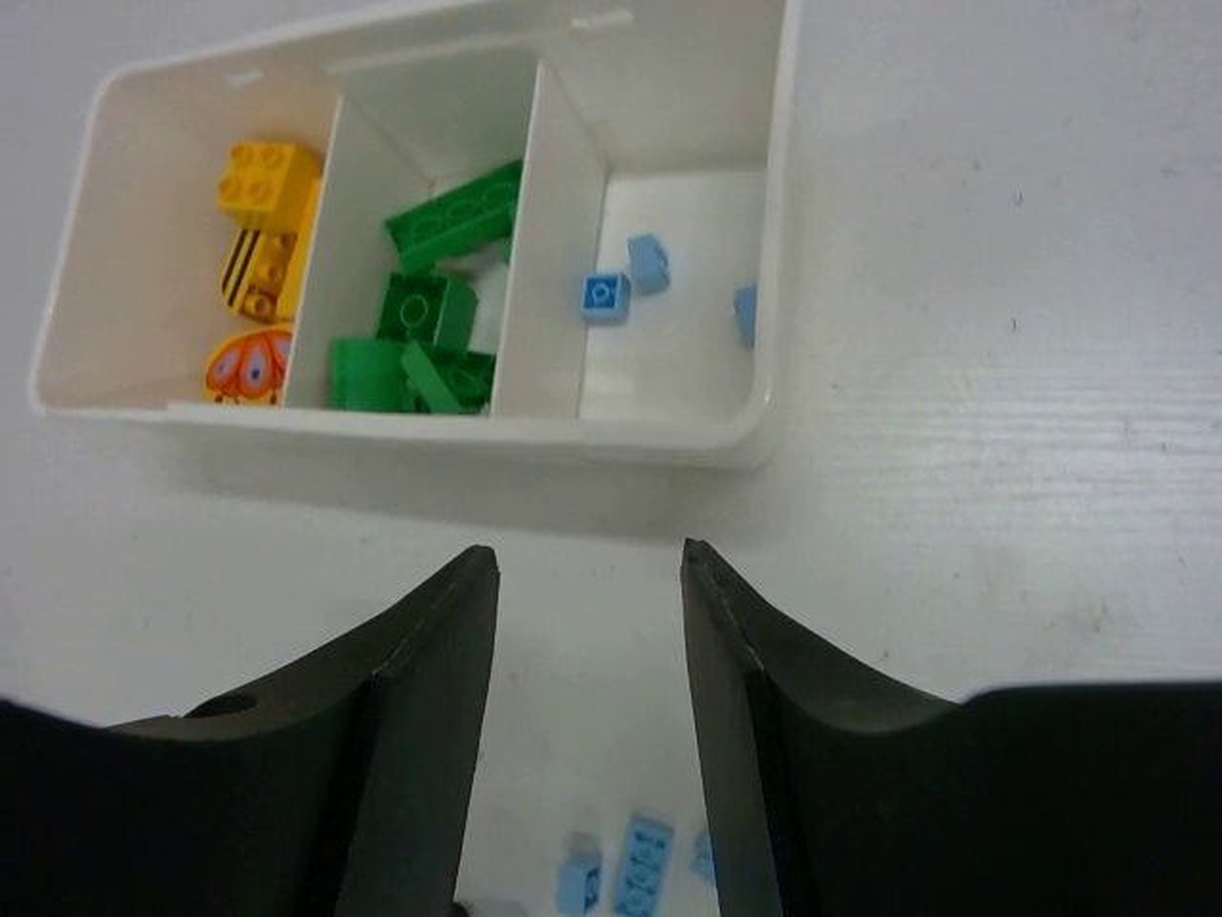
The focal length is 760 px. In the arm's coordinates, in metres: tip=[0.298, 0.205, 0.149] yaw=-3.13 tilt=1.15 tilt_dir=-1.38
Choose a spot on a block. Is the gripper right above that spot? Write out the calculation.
Block: at (646, 256)
Spot straight below the gripper: (737, 599)
Error right in the image ≈ -0.023 m
Error up in the image ≈ 0.123 m
Image right, in the arm's axes = (cos(yaw), sin(yaw)) = (cos(-3.13), sin(-3.13)) = (-1.000, -0.012)
Image up, in the arm's axes = (-sin(yaw), cos(yaw)) = (0.012, -1.000)
Move = error right * image right + error up * image up = -0.023 * (-1.000, -0.012) + 0.123 * (0.012, -1.000) = (0.024, -0.123) m
New position = tip + move = (0.298, 0.205) + (0.024, -0.123) = (0.322, 0.082) m
Length of the move = sqrt(0.024^2 + (-0.123)^2) = 0.125 m
Lined up (within 0.02 m)? 0.125 >= 0.02, so no
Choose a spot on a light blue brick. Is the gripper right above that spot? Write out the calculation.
Light blue brick: at (579, 877)
Spot straight below the gripper: (737, 599)
Error right in the image ≈ -0.056 m
Error up in the image ≈ -0.092 m
Image right, in the arm's axes = (cos(yaw), sin(yaw)) = (cos(-3.13), sin(-3.13)) = (-1.000, -0.012)
Image up, in the arm's axes = (-sin(yaw), cos(yaw)) = (0.012, -1.000)
Move = error right * image right + error up * image up = -0.056 * (-1.000, -0.012) + (-0.092) * (0.012, -1.000) = (0.055, 0.093) m
New position = tip + move = (0.298, 0.205) + (0.055, 0.093) = (0.353, 0.298) m
Length of the move = sqrt(0.055^2 + 0.093^2) = 0.108 m
Lined up (within 0.02 m)? 0.108 >= 0.02, so no
